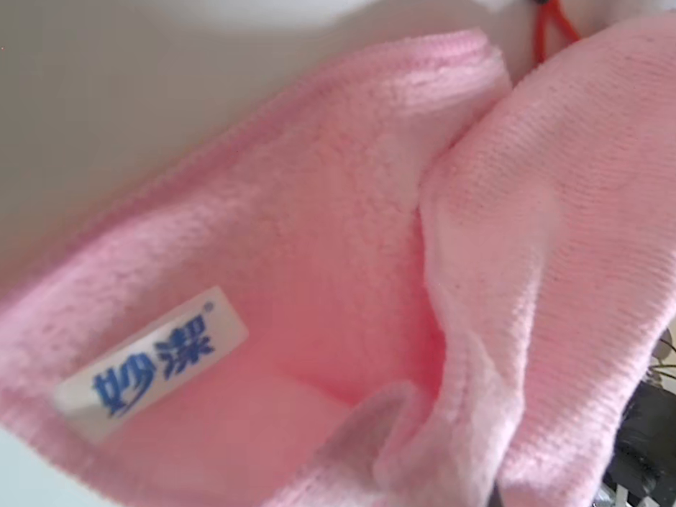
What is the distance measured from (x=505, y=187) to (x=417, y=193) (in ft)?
0.077

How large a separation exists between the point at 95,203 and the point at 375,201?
0.056m

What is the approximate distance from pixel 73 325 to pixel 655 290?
0.119 metres

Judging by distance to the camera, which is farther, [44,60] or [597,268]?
[597,268]

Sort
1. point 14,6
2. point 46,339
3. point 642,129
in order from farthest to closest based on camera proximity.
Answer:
point 642,129 → point 46,339 → point 14,6

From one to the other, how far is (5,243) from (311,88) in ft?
0.173

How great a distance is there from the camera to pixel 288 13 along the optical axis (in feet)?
0.272

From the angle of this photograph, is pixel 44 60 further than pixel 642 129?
No

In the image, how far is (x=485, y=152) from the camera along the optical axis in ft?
0.405

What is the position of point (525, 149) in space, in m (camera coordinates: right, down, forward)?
(0.051, -0.026, 0.123)

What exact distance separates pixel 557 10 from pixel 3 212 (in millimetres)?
139

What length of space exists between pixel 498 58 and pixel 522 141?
2.3 cm

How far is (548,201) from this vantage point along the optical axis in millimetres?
118

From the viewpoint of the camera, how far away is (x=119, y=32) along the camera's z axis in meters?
0.072

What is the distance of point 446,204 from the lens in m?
0.121

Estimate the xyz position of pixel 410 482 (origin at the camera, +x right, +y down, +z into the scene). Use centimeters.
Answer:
(1.2, 3.4, 8.0)

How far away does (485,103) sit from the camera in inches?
5.09

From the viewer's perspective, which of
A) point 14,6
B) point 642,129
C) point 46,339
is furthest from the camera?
point 642,129

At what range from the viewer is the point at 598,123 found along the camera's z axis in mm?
121

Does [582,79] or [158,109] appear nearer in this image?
[158,109]

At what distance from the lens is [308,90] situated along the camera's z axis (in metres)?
0.098

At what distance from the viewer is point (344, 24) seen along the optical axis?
0.091 metres

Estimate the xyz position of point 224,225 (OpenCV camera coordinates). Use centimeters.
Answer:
(-2.1, -0.6, 10.5)
